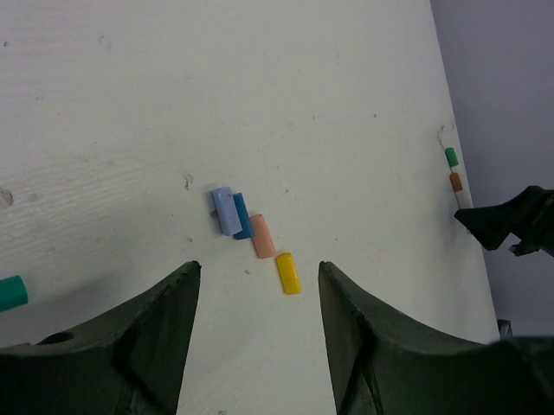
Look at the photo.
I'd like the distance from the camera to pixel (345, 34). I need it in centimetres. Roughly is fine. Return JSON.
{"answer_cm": 35}
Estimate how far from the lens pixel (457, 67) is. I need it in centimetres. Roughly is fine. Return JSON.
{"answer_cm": 59}
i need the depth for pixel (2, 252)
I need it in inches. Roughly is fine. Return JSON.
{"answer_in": 6}
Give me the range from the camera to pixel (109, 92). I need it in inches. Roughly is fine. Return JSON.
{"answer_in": 7}
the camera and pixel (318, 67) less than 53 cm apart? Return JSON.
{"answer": true}
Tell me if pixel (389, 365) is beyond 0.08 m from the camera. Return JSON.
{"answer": false}
